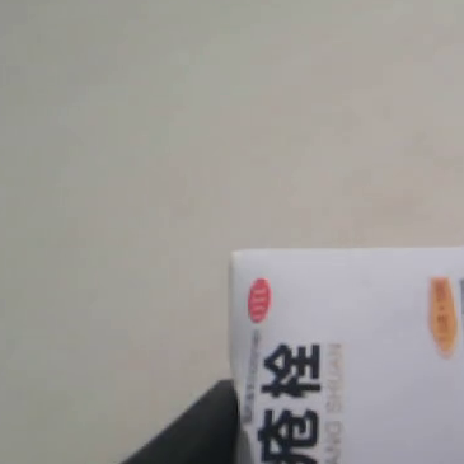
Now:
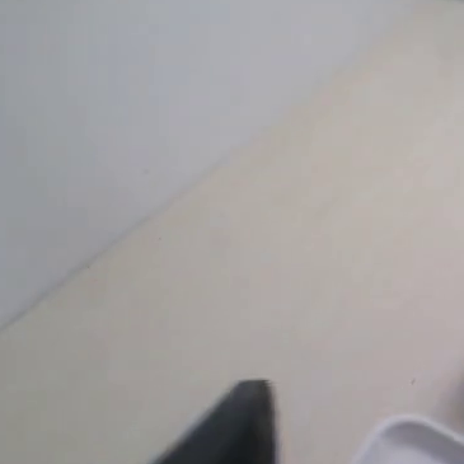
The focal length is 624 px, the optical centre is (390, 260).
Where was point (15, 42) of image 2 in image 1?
out of view
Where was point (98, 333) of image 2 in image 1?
out of view
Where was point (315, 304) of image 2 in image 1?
out of view
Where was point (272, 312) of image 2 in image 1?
out of view
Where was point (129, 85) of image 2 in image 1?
out of view
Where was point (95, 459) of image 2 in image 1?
[304, 48]
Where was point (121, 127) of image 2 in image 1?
out of view
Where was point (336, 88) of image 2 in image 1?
out of view
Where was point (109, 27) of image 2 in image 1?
out of view
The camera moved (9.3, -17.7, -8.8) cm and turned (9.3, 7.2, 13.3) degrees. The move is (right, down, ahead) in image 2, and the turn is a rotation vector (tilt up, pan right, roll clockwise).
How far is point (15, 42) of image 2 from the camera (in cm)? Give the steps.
In image 1: out of view, so can't triangulate
Depth by eye ≈ 46.0 cm
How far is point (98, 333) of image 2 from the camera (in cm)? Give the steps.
In image 1: out of view, so can't triangulate
Depth by eye ≈ 51.6 cm
